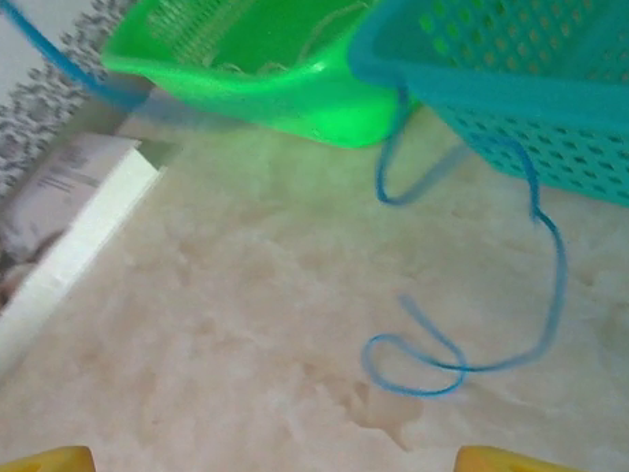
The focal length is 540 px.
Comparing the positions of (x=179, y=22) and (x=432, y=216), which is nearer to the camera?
(x=432, y=216)

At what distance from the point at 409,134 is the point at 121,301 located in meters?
0.259

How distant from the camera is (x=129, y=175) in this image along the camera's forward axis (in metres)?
0.499

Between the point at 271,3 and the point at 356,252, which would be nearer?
the point at 356,252

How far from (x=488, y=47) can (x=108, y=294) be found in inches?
13.39

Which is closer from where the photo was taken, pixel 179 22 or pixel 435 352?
pixel 435 352

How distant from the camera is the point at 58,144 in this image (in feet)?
2.204

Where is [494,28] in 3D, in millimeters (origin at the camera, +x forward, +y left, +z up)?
(295, -93, 108)

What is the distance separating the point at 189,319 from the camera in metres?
0.373

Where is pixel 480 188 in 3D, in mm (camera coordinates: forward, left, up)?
(312, -93, 26)

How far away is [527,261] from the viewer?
270 mm

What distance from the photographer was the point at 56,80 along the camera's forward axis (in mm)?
655

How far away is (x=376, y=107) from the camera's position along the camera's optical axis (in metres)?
0.347

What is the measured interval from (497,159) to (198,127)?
1.106 feet

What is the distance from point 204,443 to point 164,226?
0.721 feet

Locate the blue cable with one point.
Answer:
[471,368]

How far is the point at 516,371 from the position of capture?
0.787ft

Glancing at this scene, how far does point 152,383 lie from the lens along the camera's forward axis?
35.2 cm
